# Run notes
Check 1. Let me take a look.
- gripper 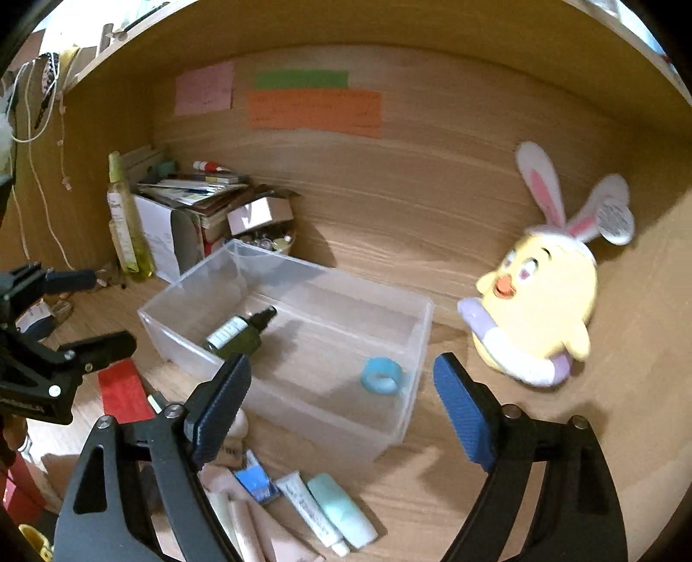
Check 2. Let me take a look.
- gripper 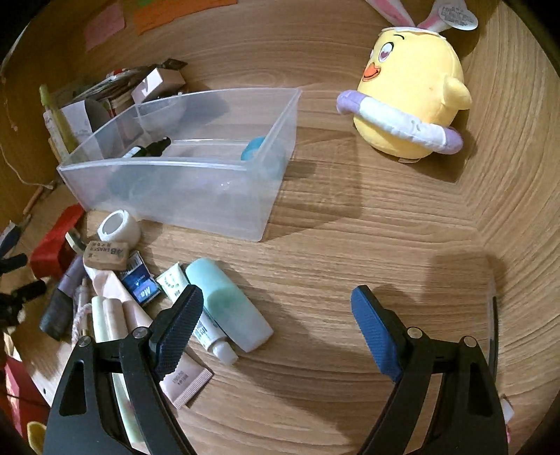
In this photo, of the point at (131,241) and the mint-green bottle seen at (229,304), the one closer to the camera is the mint-green bottle seen at (229,304).
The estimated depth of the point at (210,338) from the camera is 11cm.
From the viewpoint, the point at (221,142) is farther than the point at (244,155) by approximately 7cm.
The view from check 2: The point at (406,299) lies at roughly 13cm from the camera.
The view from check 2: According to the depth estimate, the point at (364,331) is 9cm from the camera.
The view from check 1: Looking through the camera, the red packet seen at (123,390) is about 18cm away.
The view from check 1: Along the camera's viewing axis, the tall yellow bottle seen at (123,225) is 29cm out.
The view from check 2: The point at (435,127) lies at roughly 14cm from the camera.
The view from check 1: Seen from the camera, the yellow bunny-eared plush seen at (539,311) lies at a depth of 21cm.
